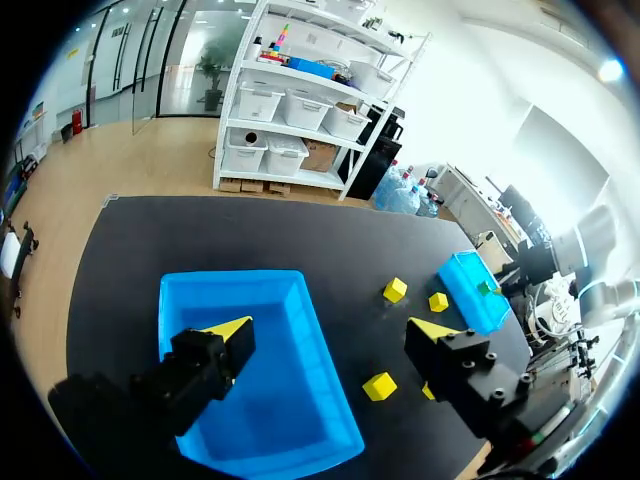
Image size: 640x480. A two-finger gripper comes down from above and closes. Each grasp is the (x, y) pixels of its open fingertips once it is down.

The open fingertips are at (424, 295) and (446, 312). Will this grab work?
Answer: Yes

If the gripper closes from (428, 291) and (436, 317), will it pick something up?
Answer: Yes

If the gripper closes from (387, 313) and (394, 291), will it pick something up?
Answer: No

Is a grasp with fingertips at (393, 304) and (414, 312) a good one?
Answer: No

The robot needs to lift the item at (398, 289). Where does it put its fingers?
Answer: [[381, 284], [402, 299]]

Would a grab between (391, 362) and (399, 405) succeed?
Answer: No

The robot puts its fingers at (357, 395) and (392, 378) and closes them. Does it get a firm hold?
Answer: Yes

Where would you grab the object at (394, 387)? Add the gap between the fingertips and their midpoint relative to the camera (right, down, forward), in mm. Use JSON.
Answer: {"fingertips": [[360, 376], [388, 402]], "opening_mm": 63, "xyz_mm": [63, 205, 241]}

